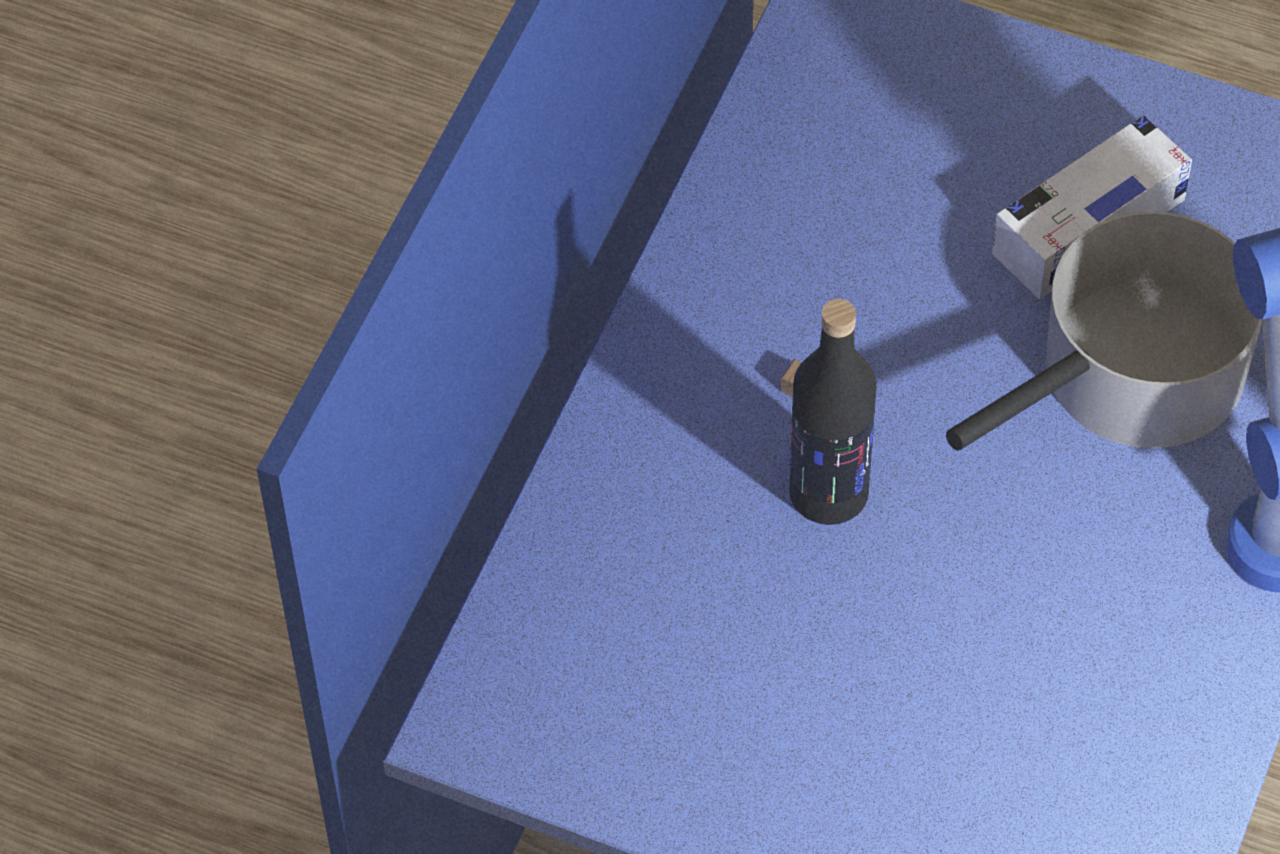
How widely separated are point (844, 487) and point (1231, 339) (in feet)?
1.44

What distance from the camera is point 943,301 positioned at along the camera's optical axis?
11.900 feet

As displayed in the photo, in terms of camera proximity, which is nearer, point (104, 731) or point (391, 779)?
point (391, 779)

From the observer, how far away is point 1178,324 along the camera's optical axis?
3.60m

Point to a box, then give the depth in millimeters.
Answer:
(1089, 200), 3606 millimeters

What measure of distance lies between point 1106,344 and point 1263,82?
1332 millimetres

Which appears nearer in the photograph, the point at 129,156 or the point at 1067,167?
the point at 1067,167

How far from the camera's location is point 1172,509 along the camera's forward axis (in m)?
3.50

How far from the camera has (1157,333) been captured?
3.60m

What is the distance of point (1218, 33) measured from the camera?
486.5 centimetres

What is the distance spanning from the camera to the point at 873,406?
132.34 inches

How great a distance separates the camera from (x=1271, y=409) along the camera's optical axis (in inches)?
129.32

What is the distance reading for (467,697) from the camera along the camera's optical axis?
3.40 metres

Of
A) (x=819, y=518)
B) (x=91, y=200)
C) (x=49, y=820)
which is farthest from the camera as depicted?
(x=91, y=200)

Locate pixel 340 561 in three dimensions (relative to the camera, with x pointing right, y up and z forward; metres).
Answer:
(-0.261, -0.117, 3.207)

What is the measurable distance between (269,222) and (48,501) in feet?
1.59

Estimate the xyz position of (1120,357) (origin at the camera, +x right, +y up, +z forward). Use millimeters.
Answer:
(468, 68, 3584)

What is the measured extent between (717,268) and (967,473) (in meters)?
0.34
